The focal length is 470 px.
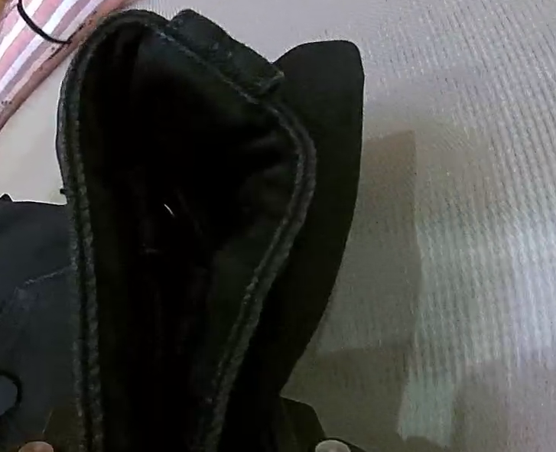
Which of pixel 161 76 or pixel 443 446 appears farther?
pixel 443 446

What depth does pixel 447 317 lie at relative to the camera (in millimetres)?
134

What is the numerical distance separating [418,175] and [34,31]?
34.4 centimetres

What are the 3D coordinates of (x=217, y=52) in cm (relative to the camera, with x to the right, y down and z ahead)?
(-1.0, -3.2, 8.4)

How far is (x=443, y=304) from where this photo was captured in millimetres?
136

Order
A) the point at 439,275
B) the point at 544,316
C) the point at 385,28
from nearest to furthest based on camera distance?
the point at 544,316, the point at 439,275, the point at 385,28

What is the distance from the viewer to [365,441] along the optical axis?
138mm

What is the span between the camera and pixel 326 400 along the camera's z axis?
151 mm

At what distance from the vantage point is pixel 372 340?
0.147m

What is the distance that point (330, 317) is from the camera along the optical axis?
0.522ft

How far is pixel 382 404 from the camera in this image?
13.8 cm

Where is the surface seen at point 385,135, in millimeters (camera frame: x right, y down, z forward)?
(40, -32, 167)

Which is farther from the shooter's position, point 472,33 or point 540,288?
point 472,33

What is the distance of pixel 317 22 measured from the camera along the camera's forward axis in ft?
0.669

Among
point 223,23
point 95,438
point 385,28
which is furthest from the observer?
point 223,23

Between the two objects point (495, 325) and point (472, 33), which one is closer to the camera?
point (495, 325)

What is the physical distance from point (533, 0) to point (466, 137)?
2.40 inches

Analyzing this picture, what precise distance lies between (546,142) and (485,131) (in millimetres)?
22

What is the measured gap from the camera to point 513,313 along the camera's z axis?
0.123 meters

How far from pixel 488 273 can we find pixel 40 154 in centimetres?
37.0

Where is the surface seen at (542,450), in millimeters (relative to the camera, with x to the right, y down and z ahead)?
(77, 59, 105)

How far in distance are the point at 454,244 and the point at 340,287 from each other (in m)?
0.042

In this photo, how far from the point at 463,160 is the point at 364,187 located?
0.037 m
